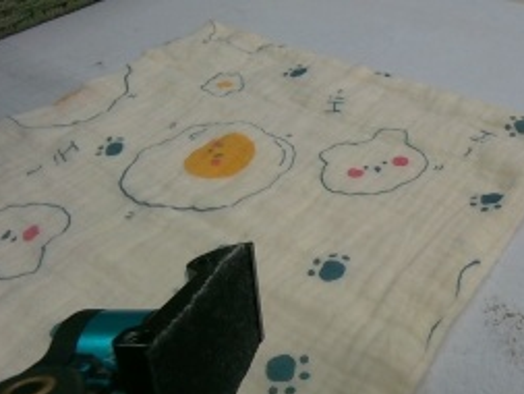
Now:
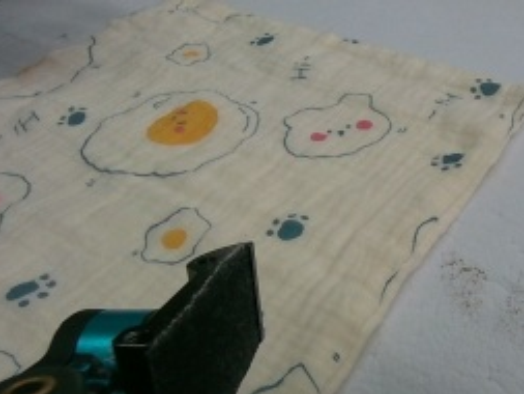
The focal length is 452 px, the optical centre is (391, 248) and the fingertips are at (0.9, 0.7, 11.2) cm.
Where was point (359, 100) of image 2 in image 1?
[394, 135]
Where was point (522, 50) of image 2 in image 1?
out of view
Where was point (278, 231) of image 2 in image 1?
[320, 271]
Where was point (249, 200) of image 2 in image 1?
[288, 238]
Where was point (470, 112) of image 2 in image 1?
[506, 151]
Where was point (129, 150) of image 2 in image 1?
[167, 183]
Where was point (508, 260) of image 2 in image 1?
out of view
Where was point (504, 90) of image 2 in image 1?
out of view
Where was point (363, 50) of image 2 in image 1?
[396, 84]
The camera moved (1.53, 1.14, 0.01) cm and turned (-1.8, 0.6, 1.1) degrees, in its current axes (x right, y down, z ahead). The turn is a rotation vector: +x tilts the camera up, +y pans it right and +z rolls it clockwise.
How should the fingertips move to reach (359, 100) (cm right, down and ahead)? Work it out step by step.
In image 1: (394, 135)
Lens distortion: small
Without the rotation = (394, 135) rotated by (1.8, -0.6, -1.1) degrees = (387, 120)
Disparity in x = 387 - 359 = 28 px
Pixels from centre = 387 - 391 = -4 px
Depth = (focal length × move right - pixels from centre × move ahead) / disparity = (452 × 1.53 - (-4) × 0.01) / 28 = (691.56 - (-0.04)) / 28 = 691.6 / 28 = 24.7 cm
Right of the camera = (x - centre x) × depth / focal length = (359 - 391) × 24.7 / 452 = -1.7 cm
Down from the camera = (y - centre y) × depth / focal length = (100 - 248) × 24.7 / 452 = -8.1 cm
Offset = (right, down, depth) - fingertips = (-1.7, -8.1, 24.7) - (0.9, 0.7, 11.2) = (-2.6, -8.8, 13.5) cm
Between the fingers? no
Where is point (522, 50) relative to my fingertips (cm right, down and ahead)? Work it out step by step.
In image 1: out of view, so can't triangulate
Depth ≈ 27.6 cm
Right of the camera = (x - centre x) × depth / focal length = (522 - 391) × 27.6 / 452 = 8.0 cm
Down from the camera = (y - centre y) × depth / focal length = (50 - 248) × 27.6 / 452 = -12.1 cm
Offset = (right, down, depth) - fingertips = (8.0, -12.1, 27.6) - (0.9, 0.7, 11.2) = (7.1, -12.8, 16.4) cm
Between the fingers? no
